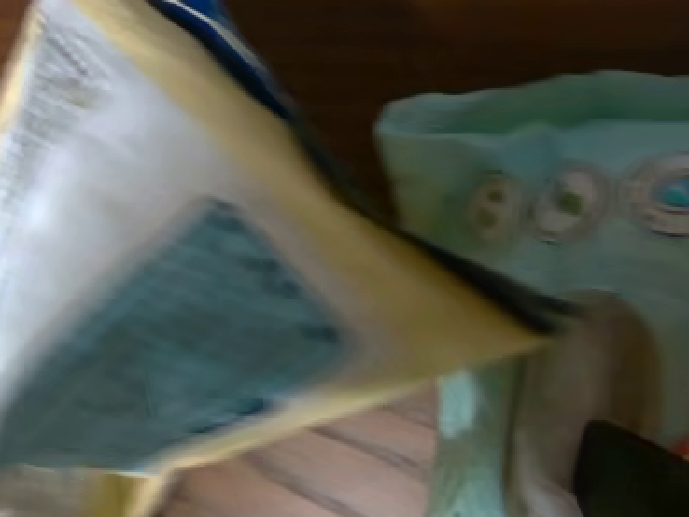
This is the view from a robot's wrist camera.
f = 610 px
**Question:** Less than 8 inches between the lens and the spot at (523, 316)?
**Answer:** Yep.

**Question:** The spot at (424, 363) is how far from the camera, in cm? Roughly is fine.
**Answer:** ~10 centimeters.

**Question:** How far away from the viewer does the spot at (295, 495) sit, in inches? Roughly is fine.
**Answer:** ~6 inches.

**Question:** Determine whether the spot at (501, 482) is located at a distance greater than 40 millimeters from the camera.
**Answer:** Yep.

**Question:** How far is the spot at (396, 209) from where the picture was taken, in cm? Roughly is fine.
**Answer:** ~13 centimeters.

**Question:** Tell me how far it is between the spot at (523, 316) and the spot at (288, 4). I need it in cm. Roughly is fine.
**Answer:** ~10 centimeters.

